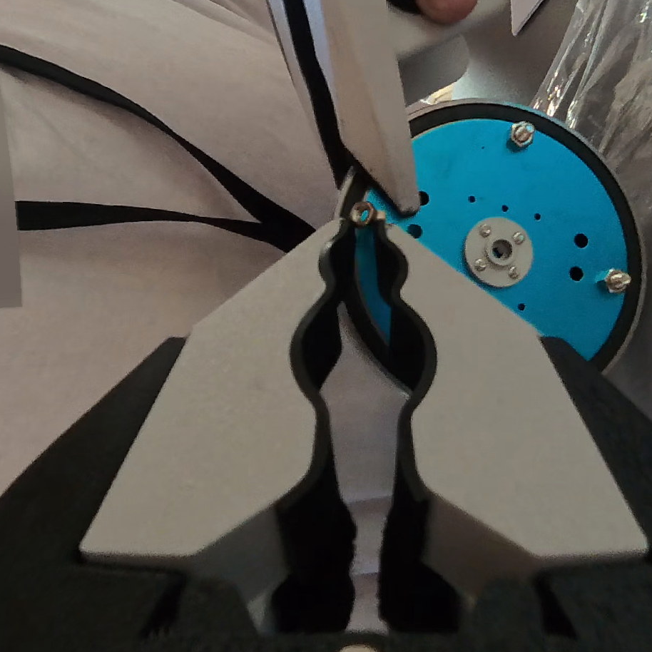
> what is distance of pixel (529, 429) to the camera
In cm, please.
7.8 cm.
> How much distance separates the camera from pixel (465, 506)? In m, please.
0.069 m.
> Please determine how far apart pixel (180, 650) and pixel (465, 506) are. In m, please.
0.034 m.
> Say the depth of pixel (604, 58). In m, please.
0.204 m.
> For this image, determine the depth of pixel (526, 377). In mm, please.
86 mm.
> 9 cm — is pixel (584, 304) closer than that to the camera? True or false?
False.
